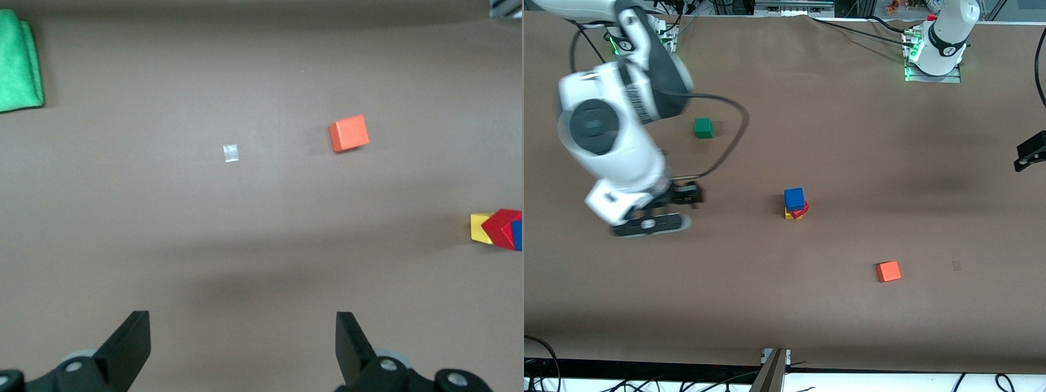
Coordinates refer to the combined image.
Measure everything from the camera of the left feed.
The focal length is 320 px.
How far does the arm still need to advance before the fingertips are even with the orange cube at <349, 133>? Around 15.2in forward.
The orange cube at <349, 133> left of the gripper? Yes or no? no
